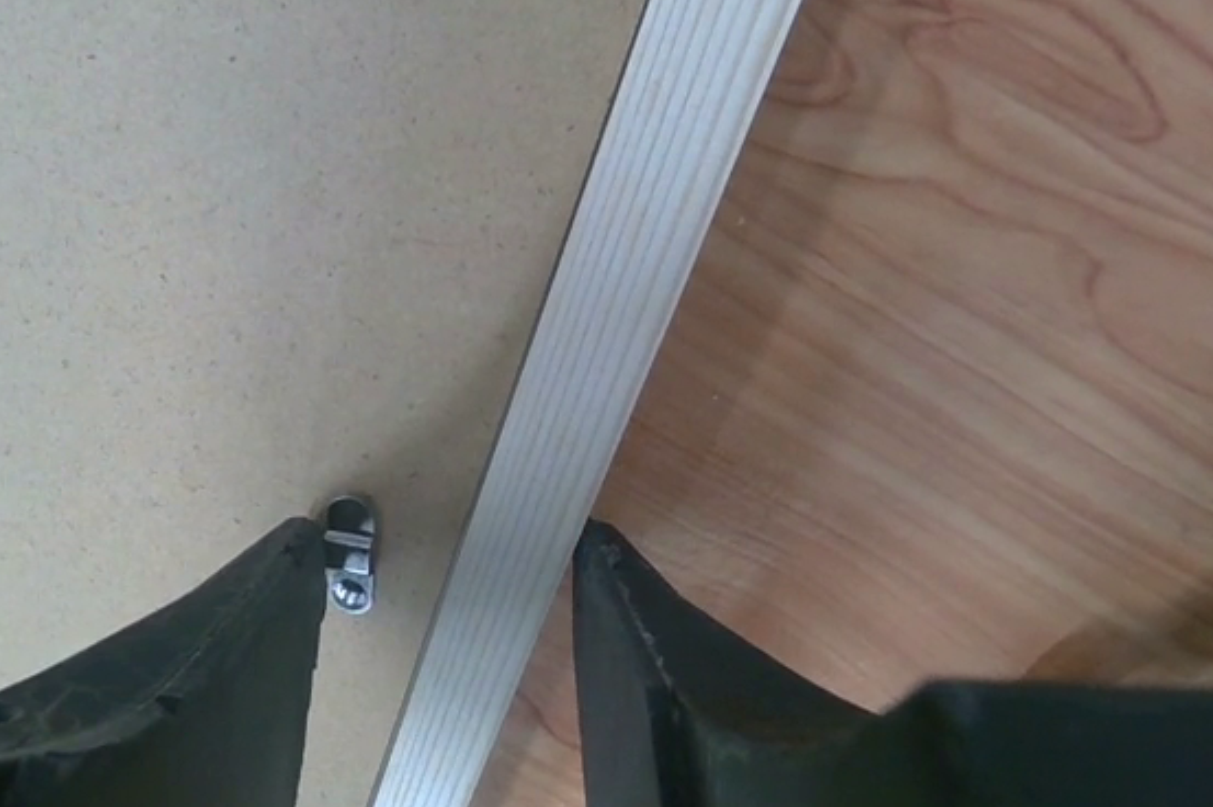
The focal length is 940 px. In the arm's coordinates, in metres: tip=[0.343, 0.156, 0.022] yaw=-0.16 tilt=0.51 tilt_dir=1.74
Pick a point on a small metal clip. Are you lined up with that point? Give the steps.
Small metal clip: at (349, 520)
Spot straight below the gripper: (439, 533)
Offset right in the image ≈ -0.015 m
Offset up in the image ≈ 0.002 m
Image right, in the arm's axes = (cos(yaw), sin(yaw)) = (cos(-0.16), sin(-0.16)) = (0.987, -0.159)
Image up, in the arm's axes = (-sin(yaw), cos(yaw)) = (0.159, 0.987)
Move = offset right × image right + offset up × image up = -0.015 × (0.987, -0.159) + 0.002 × (0.159, 0.987) = (-0.014, 0.004) m
New position = tip + move = (0.343, 0.156) + (-0.014, 0.004) = (0.329, 0.160) m
Distance to move = √((-0.014)² + 0.004²) = 0.015 m
Lined up (within 0.02 m)? 0.015 < 0.02, so yes
